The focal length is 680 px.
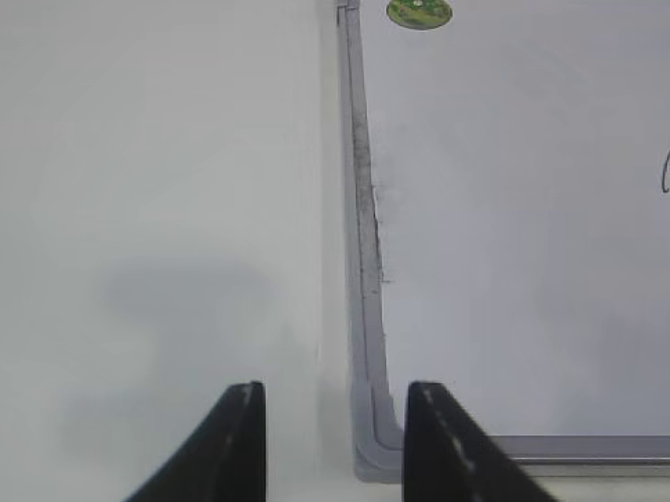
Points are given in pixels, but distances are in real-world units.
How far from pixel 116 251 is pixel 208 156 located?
0.316ft

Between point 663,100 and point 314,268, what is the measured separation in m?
0.30

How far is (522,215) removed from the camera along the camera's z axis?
0.43m

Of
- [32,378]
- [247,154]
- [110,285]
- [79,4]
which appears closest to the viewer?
[32,378]

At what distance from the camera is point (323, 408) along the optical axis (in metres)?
0.35

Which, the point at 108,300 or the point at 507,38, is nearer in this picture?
the point at 108,300

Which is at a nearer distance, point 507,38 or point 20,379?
point 20,379

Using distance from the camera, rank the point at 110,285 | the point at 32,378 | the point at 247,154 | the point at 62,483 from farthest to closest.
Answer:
the point at 247,154
the point at 110,285
the point at 32,378
the point at 62,483

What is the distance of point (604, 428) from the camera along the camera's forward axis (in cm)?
34.0

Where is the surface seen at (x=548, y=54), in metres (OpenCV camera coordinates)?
(0.168, -0.155, 0.543)

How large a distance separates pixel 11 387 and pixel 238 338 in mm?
118

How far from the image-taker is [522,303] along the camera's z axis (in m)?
0.39

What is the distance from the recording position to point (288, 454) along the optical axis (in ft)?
1.08

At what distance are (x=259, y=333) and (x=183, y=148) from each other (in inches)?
6.48

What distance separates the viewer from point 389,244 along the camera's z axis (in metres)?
0.41

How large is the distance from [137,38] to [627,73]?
386 mm

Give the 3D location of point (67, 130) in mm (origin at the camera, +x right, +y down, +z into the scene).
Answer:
(-189, -85, 480)

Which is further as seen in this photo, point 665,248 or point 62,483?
point 665,248

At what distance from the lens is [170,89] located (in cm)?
51.3

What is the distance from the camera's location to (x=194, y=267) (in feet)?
1.32

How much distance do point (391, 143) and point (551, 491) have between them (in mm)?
250

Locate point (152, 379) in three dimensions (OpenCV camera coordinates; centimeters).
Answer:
(-9.5, 6.7, 35.5)

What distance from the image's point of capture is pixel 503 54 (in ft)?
1.78
